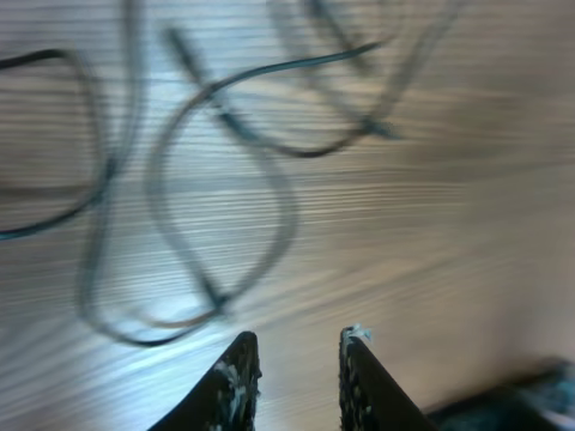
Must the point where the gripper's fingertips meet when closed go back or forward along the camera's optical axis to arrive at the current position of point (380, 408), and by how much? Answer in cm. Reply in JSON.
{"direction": "back", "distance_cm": 3.6}

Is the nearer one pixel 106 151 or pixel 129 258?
pixel 106 151

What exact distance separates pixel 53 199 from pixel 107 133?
2.14 inches

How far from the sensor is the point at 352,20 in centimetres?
29.8

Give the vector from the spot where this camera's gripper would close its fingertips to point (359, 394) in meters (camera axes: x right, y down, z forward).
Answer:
(0.009, -0.003, -0.028)

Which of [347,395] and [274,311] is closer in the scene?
[347,395]

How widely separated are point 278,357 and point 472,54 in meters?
0.33

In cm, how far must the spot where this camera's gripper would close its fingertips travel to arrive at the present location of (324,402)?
33.7

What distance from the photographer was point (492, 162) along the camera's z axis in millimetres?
393

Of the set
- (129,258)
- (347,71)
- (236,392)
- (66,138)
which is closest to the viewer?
(236,392)

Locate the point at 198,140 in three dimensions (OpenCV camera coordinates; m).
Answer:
(-0.063, -0.053, 0.279)

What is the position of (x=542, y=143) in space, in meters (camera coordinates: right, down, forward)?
(0.281, -0.080, 0.413)

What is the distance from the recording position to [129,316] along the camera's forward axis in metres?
0.29

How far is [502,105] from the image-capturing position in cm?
37.8

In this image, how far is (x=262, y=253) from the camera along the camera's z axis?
1.056 feet

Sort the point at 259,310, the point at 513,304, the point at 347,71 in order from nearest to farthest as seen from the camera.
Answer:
the point at 347,71 < the point at 259,310 < the point at 513,304

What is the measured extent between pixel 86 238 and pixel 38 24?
0.435 ft

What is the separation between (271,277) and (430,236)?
170mm

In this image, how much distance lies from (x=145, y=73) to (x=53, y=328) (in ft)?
0.61

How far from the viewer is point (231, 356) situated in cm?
7.9

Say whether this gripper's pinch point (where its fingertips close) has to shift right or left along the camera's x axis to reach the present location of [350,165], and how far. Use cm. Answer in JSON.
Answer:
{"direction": "right", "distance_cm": 5.1}

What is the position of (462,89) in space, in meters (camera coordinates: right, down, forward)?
(0.164, -0.118, 0.354)

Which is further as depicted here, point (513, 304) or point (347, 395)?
point (513, 304)

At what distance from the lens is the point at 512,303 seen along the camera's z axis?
46.8 centimetres

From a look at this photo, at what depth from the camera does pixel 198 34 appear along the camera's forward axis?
0.26 meters

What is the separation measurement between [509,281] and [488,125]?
199mm

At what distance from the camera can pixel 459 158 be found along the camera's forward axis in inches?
14.72
